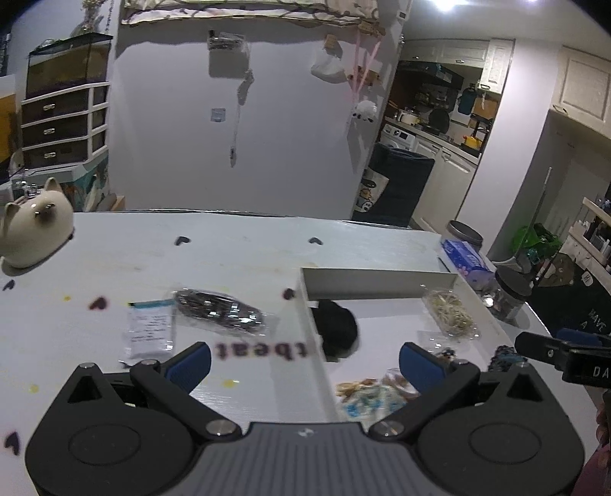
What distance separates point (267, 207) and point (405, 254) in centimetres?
79.7

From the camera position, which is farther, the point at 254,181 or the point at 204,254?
the point at 254,181

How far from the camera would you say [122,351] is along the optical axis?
0.940ft

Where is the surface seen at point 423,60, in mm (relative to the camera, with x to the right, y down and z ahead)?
(1234, -2267, 2107)

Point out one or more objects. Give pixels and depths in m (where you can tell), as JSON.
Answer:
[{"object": "white shallow tray", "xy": [378, 282], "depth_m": 0.453}, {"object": "white label packet", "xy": [149, 330], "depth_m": 0.319}, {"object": "white cat-shaped ceramic", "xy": [33, 225]}]

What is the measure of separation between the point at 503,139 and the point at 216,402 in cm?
211.9

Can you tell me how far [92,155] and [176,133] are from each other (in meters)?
0.353

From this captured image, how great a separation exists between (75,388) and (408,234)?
0.728 metres

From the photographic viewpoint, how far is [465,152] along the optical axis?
1.786m

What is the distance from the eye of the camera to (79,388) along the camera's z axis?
67 mm

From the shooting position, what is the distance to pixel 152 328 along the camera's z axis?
32.2 cm

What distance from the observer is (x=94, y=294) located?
1.111 ft

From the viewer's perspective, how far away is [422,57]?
6.914 ft

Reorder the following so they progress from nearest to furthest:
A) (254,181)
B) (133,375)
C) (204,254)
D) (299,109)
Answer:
(133,375), (204,254), (299,109), (254,181)

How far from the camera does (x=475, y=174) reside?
1.709m

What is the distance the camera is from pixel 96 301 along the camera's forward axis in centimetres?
33.0

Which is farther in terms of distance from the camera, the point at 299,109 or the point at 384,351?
the point at 299,109

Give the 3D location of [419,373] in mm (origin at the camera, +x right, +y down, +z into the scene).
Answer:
(52, 43, 118)
